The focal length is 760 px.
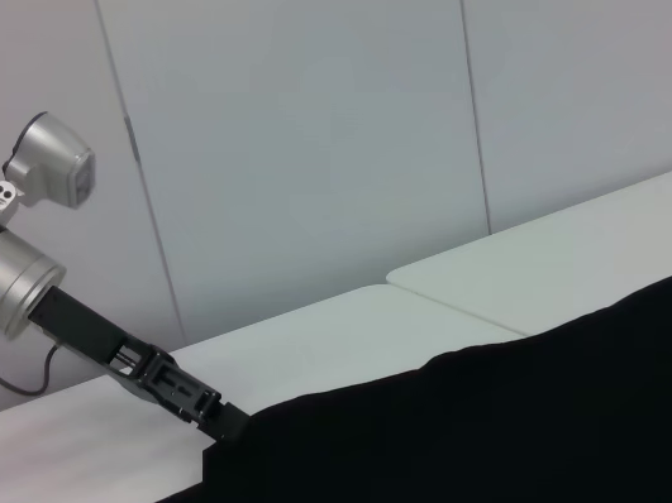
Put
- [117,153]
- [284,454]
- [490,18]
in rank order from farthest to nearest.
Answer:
[490,18] → [117,153] → [284,454]

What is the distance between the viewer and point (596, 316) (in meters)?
0.637

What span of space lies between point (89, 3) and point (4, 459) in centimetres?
41.5

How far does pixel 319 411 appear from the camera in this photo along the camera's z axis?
1.858ft

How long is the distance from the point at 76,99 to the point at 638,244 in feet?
1.913

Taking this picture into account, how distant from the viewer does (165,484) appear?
1.675 feet

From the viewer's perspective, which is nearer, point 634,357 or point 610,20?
point 634,357

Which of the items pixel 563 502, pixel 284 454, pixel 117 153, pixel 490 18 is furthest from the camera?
pixel 490 18

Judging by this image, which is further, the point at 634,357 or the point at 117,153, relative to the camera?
the point at 117,153

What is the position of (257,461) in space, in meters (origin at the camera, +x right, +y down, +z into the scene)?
(-0.052, 0.139, 0.509)

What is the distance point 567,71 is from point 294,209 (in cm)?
40.2

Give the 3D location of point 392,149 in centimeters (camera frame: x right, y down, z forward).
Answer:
(6.7, -12.0, 89.6)

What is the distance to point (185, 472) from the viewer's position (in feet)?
1.713

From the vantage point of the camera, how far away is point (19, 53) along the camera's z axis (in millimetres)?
710

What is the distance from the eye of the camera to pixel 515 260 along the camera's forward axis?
823mm

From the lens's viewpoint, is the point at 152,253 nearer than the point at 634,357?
No

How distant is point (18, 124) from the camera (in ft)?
2.378

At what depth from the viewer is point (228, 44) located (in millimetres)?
789

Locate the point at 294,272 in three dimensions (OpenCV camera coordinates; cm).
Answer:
(-4.8, 2.4, 87.9)

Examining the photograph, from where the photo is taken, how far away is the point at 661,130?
1.064 meters

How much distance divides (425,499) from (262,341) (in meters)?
0.322

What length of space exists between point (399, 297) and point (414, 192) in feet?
0.620

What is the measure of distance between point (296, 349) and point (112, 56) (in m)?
0.336
